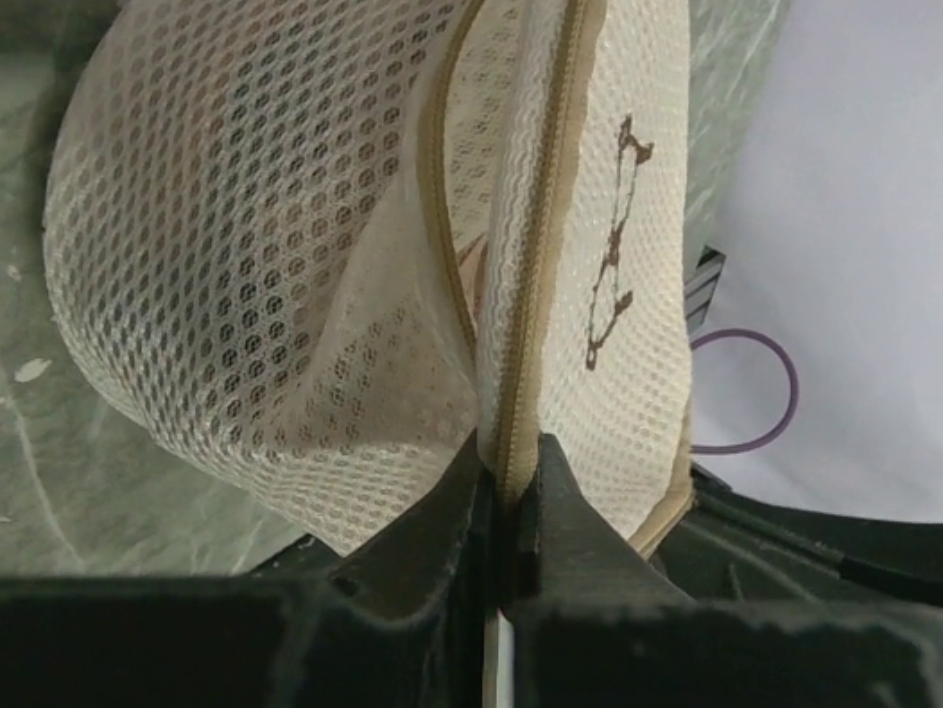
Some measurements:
Input: In 3D, how far are the fingertips from the laundry bag located at <366, 181>?
[A] 9 inches [B] 19 inches [C] 5 inches [D] 2 inches
Output: D
